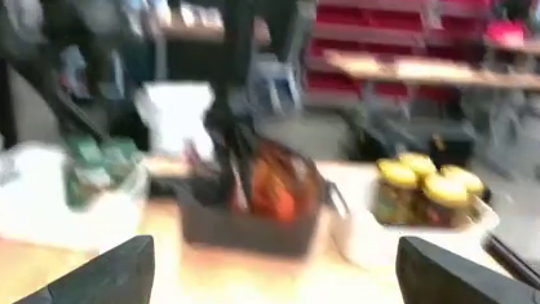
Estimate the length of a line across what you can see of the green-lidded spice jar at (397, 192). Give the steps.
True span ~ 4.6 cm
Endpoints: (378, 190), (413, 195)
Span in the image = sqrt((413 - 378)**2 + (195 - 190)**2) = 35 px
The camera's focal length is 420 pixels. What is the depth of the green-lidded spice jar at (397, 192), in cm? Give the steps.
Depth = focal length * true span / span in the image = 420 * 4.6 / 35 = 55.2 cm
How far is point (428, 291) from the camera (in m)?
0.091
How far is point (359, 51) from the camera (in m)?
4.018
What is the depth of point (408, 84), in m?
4.093
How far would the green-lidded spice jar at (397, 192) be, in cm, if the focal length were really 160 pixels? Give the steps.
Depth = focal length * true span / span in the image = 160 * 4.6 / 35 = 21.0 cm
